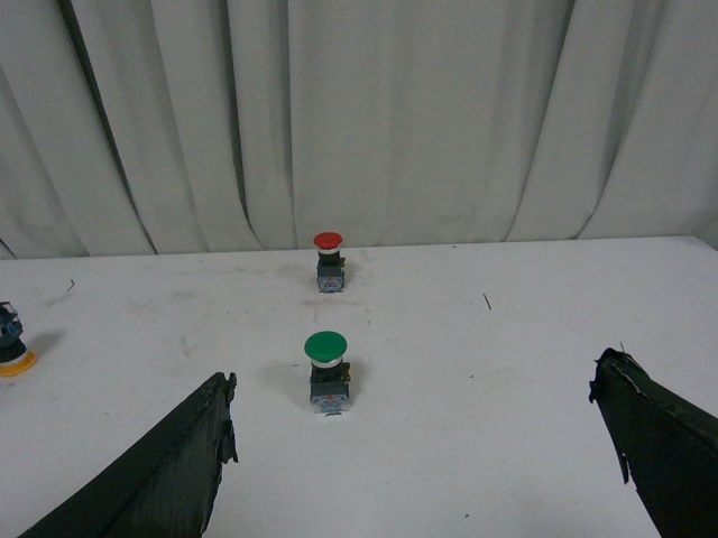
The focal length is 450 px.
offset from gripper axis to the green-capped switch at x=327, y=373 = 3.8 centimeters to the left, 20.6 centimeters down
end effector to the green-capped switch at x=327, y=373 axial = 22.4 centimeters
